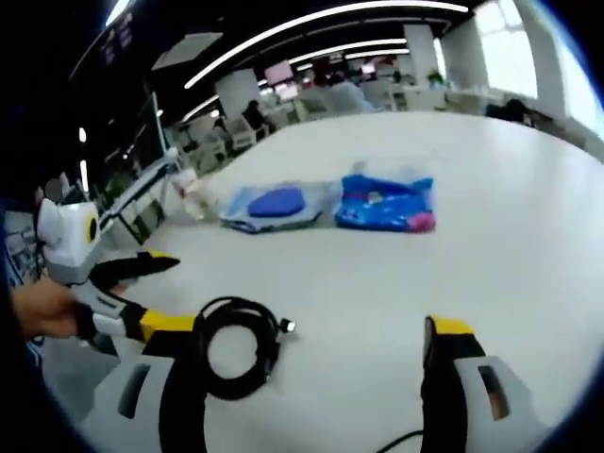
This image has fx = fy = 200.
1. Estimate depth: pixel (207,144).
136.4 in
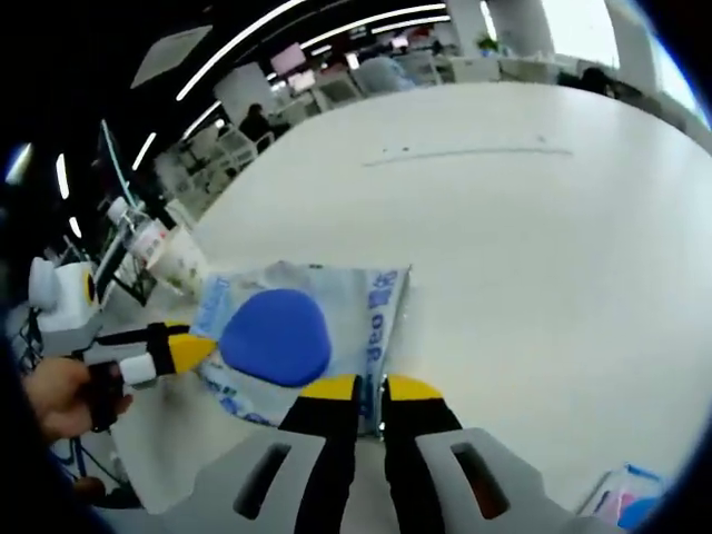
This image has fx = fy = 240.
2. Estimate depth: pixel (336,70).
69.6 in
